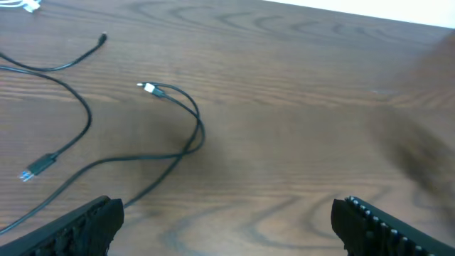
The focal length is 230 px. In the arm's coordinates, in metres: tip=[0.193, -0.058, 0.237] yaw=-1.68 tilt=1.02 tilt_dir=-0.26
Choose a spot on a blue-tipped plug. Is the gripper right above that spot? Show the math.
Blue-tipped plug: pixel (28, 173)
Where the gripper would land: (183, 248)
Error right in the picture: about -0.209 m
Error up in the picture: about 0.083 m
Picture right, in the arm's axes = (cos(yaw), sin(yaw)) = (cos(-1.68), sin(-1.68)) = (-0.109, -0.994)
Picture up, in the arm's axes = (-sin(yaw), cos(yaw)) = (0.994, -0.109)
Move = error right * picture right + error up * picture up = -0.209 * (-0.109, -0.994) + 0.083 * (0.994, -0.109) = (0.105, 0.199) m
Target = tip + move = (0.193, -0.058) + (0.105, 0.199) = (0.298, 0.141) m
Distance to move = sqrt(0.105^2 + 0.199^2) = 0.225 m
Lined up (within 0.02 m)? 0.225 >= 0.02, so no
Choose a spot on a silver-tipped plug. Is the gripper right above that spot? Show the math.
Silver-tipped plug: pixel (148, 88)
Where the gripper would land: (183, 248)
Error right in the picture: about -0.086 m
Error up in the picture: about 0.240 m
Picture right, in the arm's axes = (cos(yaw), sin(yaw)) = (cos(-1.68), sin(-1.68)) = (-0.109, -0.994)
Picture up, in the arm's axes = (-sin(yaw), cos(yaw)) = (0.994, -0.109)
Move = error right * picture right + error up * picture up = -0.086 * (-0.109, -0.994) + 0.240 * (0.994, -0.109) = (0.248, 0.059) m
Target = tip + move = (0.193, -0.058) + (0.248, 0.059) = (0.441, 0.001) m
Distance to move = sqrt(0.248^2 + 0.059^2) = 0.255 m
Lined up (within 0.02 m)? 0.255 >= 0.02, so no
